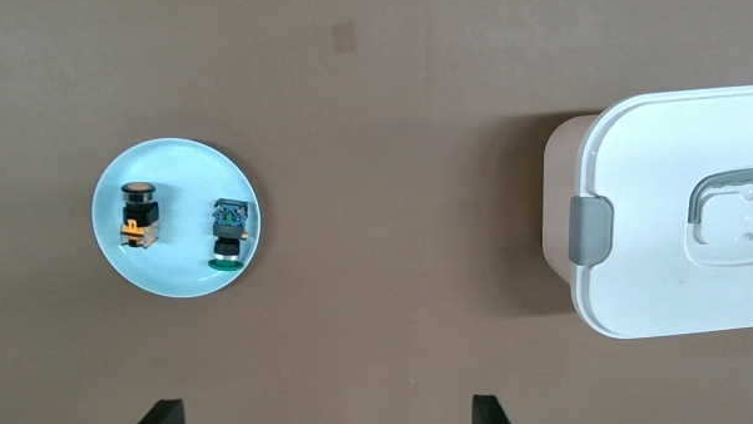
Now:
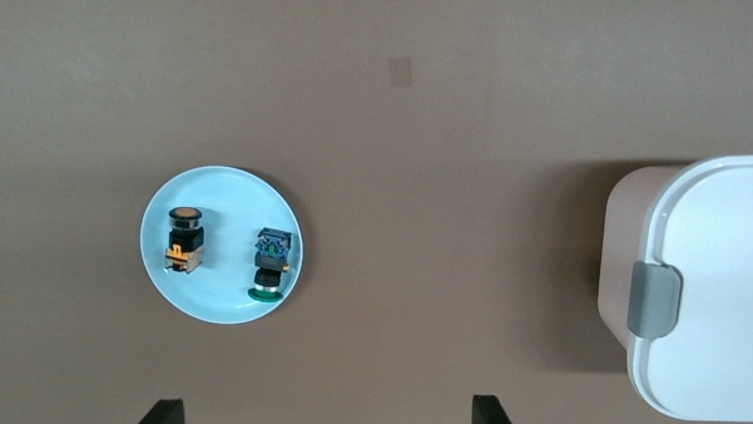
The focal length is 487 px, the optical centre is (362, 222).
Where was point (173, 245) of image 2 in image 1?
[128, 220]
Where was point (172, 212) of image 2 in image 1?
[124, 187]
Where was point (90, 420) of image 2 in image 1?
[52, 411]
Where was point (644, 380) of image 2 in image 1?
[587, 306]
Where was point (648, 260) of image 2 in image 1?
[582, 193]
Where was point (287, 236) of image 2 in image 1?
[244, 204]
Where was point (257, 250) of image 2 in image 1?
[214, 220]
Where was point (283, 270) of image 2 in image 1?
[242, 238]
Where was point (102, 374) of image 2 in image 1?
[61, 362]
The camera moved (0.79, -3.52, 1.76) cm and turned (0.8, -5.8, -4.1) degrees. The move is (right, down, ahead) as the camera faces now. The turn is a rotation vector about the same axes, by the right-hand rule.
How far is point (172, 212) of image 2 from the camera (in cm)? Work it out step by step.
Match in image 1: (124, 187)
Lens distortion: small
Corrected for the turn = (124, 187) rotated by (-0.8, 5.8, 4.1) degrees = (185, 181)
Shift in y = 181 - 212 = -31 px
Pixels from centre = 181 - 222 = -41 px
Depth = (focal length * move down - pixels from centre * move ahead) / shift = (487 * (-3.52) - (-41) * 1.76) / (-31) = (-1714.24 - (-72.16)) / (-31) = -1642.08 / (-31) = 53.0 cm
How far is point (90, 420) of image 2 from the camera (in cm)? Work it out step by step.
Match in image 1: (52, 411)
Lens distortion: small
Corrected for the turn = (52, 411) rotated by (-0.8, 5.8, 4.1) degrees = (104, 388)
Shift in y = 388 - 420 = -32 px
Pixels from centre = 388 - 222 = 166 px
Depth = (focal length * move down - pixels from centre * move ahead) / shift = (487 * (-3.52) - 166 * 1.76) / (-32) = (-1714.24 - 292.16) / (-32) = -2006.4 / (-32) = 62.7 cm
